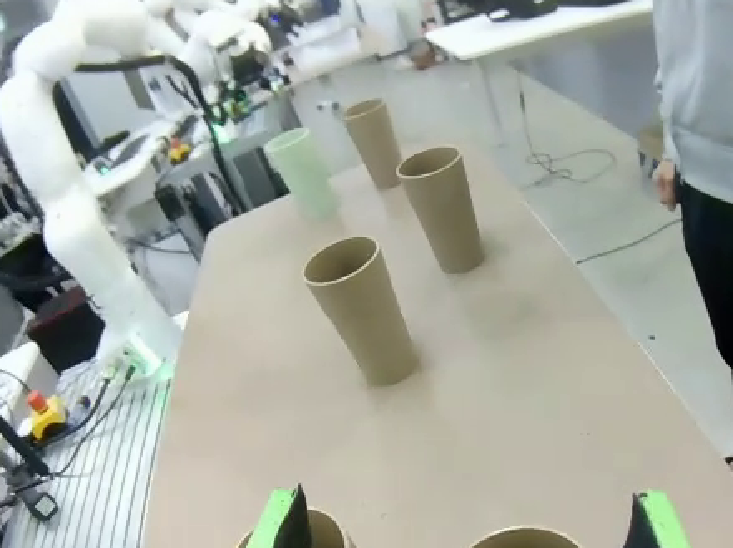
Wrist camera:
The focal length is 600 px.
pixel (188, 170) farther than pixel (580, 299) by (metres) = 1.94
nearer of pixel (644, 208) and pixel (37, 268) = pixel (644, 208)
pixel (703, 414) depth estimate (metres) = 1.44
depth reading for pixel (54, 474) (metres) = 1.04
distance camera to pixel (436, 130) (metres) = 3.96
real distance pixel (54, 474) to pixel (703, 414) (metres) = 1.61
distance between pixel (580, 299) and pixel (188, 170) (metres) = 2.27
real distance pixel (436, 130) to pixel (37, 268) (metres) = 2.65
